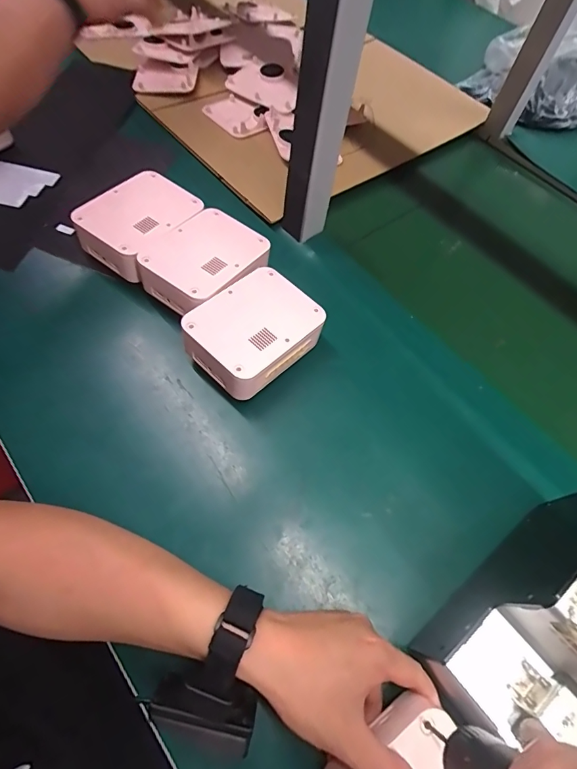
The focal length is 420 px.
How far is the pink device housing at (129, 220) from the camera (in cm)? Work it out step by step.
Edge pixels: (166, 178), (96, 259)
Real size ≈ 13.0 cm
Size in the image = √((166 − 96)² + (259 − 178)²) = 107 px
Depth = focal length × real size ÷ size in the image = 420 × 13.0 ÷ 107 = 51.0 cm
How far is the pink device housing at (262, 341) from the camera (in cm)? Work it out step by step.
Edge pixels: (202, 369), (300, 290)
Real size ≈ 13.5 cm
Size in the image = √((300 − 202)² + (369 − 290)²) = 126 px
Depth = focal length × real size ÷ size in the image = 420 × 13.5 ÷ 126 = 45.0 cm
